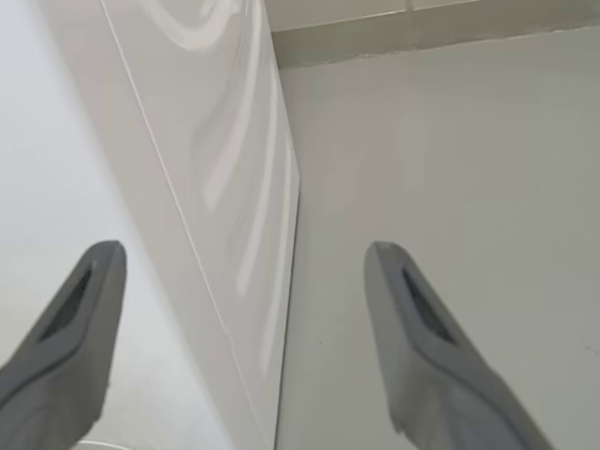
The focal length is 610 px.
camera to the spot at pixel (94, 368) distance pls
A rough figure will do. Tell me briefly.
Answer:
Maybe 87 millimeters.
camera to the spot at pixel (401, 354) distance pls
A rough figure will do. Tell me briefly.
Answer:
Maybe 90 millimeters.
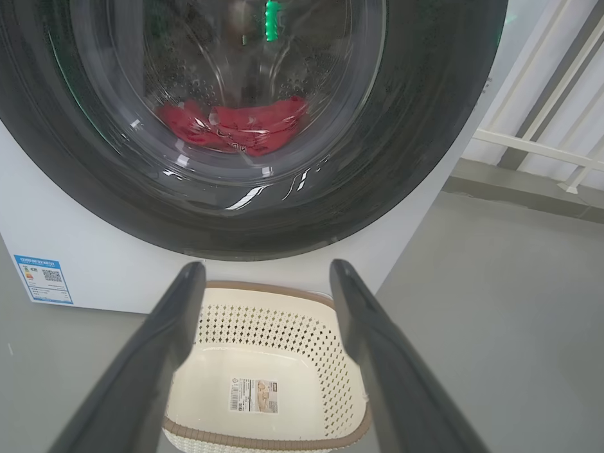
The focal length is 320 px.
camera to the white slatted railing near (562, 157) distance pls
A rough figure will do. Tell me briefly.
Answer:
Maybe 1470 millimeters.
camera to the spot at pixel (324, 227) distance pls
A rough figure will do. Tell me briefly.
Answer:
Maybe 402 millimeters.
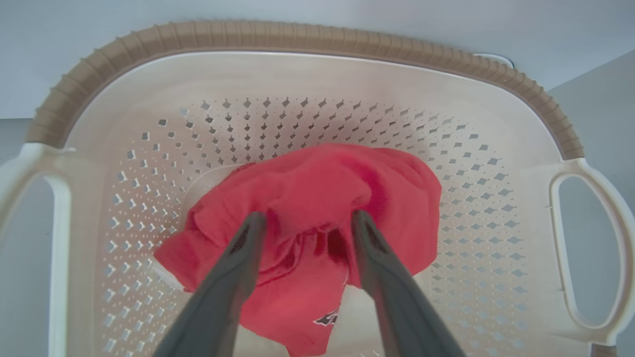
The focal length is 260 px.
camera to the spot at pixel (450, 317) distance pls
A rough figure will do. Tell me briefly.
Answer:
Maybe 215 millimeters.
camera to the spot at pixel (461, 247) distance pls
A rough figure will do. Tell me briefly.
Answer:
Maybe 220 millimeters.
